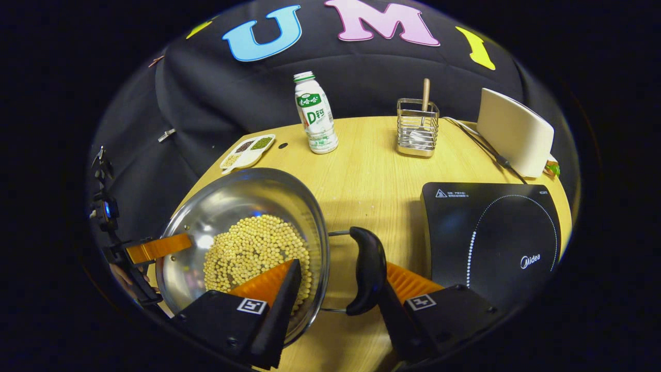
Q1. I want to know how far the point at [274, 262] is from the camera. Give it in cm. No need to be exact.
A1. 18

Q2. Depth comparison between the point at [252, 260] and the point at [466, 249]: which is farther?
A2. point at [252, 260]

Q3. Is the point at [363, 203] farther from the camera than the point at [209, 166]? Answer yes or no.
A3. No.

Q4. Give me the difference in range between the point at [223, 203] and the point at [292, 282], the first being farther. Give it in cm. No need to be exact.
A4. 13

